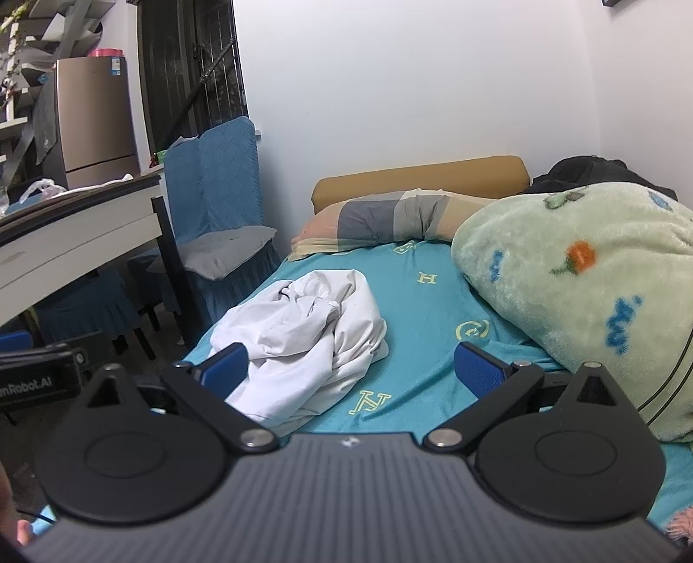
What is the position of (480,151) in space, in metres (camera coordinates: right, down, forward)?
(0.479, -0.443, 1.089)

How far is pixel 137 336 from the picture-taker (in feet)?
3.747

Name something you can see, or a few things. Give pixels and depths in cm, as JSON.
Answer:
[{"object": "green fleece blanket", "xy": [585, 277], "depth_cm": 29.4}, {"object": "bare sheet", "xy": [433, 329], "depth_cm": 50.2}]

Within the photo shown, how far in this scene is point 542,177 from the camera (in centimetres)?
91.5

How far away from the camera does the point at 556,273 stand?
331 mm

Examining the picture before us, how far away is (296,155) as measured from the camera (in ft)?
4.413

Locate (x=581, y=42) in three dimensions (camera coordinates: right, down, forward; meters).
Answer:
(0.871, -0.866, 0.748)

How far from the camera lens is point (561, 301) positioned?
315mm

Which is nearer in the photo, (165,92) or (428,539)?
(428,539)

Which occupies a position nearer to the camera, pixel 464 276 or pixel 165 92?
pixel 464 276

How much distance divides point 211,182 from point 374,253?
0.915 metres

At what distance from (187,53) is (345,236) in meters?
1.592

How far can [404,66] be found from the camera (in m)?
1.050

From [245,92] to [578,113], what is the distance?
144.8 centimetres

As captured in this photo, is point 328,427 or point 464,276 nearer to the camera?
point 328,427

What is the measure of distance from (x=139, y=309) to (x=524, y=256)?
165.2 cm

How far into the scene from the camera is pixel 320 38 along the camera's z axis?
3.604 feet

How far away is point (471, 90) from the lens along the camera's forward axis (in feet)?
3.303
